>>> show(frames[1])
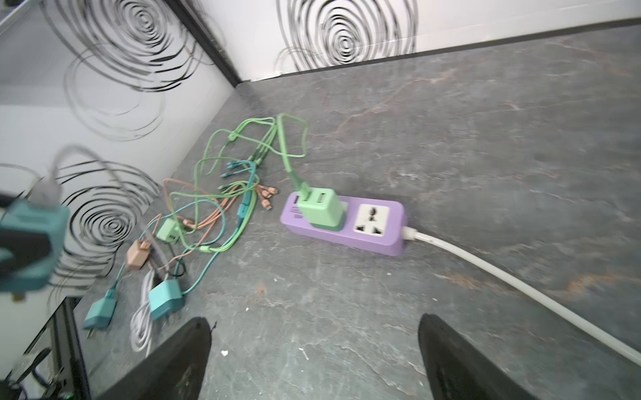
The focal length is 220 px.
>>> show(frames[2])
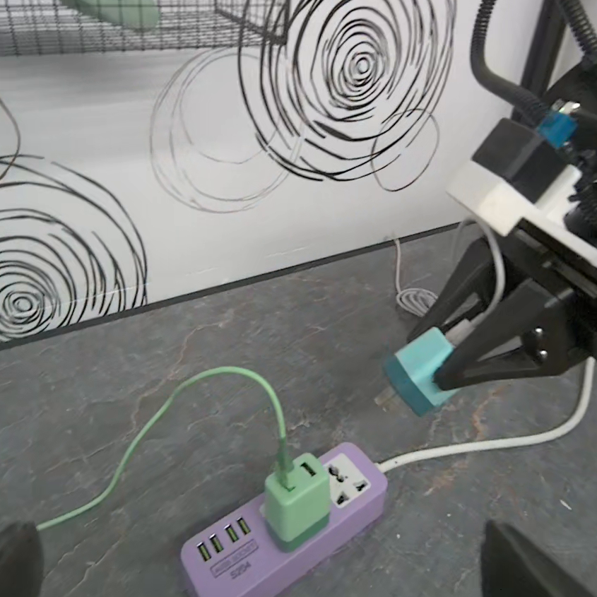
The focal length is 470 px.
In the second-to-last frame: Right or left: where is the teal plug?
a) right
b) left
b)

